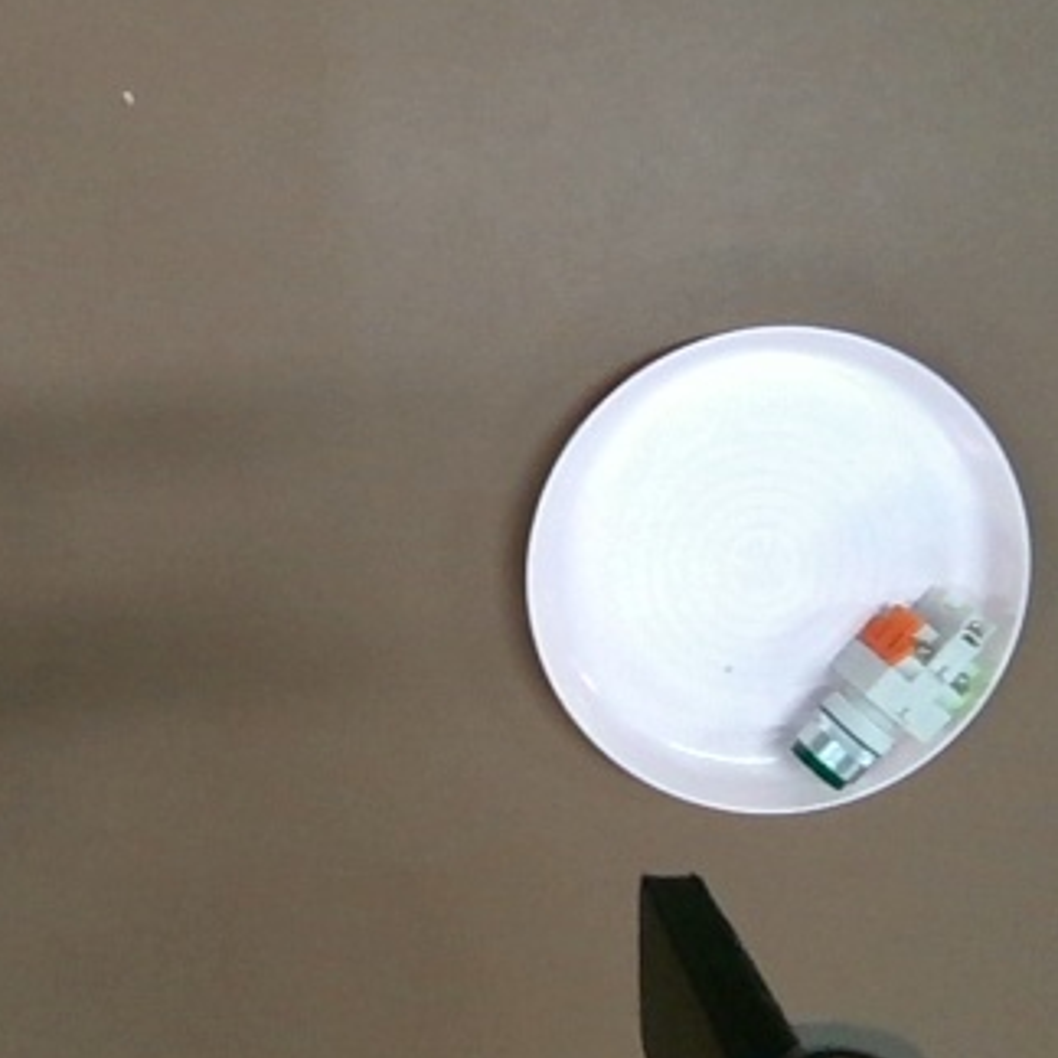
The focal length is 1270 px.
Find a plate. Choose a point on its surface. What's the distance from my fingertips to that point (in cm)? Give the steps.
Where the fingertips would meet: at (266, 903), depth ~ 16.4 cm
Plate: at (775, 484), depth ~ 47.9 cm
Ahead = object depth - fingertip depth = 47.9 - 16.4 = 31.5 cm
Right of the fingertips ~ 17.2 cm
Down from the fingertips ~ -4.4 cm
Total distance = sqrt(ahead**2 + right**2 + down**2) = sqrt(31.5**2 + 17.2**2 + (-4.4)**2) = 36.2 cm
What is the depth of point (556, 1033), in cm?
51.2
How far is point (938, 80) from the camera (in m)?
0.461
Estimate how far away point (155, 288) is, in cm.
48.0
